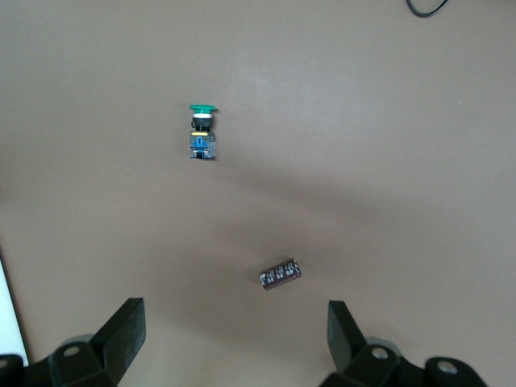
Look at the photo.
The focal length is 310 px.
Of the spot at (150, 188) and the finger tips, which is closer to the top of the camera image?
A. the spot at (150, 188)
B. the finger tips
A
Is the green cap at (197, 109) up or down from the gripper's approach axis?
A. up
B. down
A
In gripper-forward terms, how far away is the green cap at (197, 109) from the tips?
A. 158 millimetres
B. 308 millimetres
B
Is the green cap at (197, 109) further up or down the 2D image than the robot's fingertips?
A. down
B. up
B
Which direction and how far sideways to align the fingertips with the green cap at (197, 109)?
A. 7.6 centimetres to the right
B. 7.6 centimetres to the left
B
